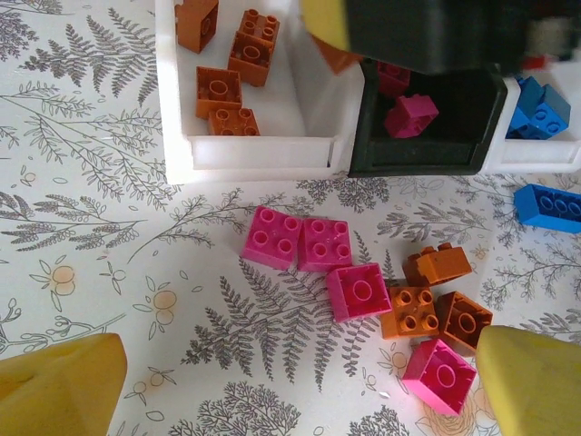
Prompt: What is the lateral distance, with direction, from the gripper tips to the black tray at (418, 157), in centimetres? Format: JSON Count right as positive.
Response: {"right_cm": 9}

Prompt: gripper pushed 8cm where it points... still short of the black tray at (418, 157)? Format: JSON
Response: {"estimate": true}

